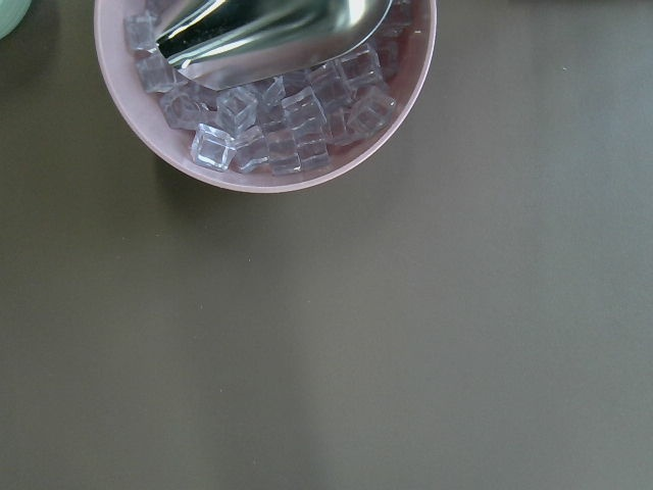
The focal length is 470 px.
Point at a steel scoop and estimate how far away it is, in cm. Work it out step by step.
Pixel: (222, 43)
Edge pixels: (158, 44), (358, 44)
Apparent size = 358 - 158 = 200 px
Physical size ~ 12.1 cm
Depth = focal length * physical size / apparent size = 470 * 12.1 / 200 = 28.4 cm
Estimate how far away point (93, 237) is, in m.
0.37
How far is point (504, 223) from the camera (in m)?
0.37
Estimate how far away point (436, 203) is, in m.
0.37
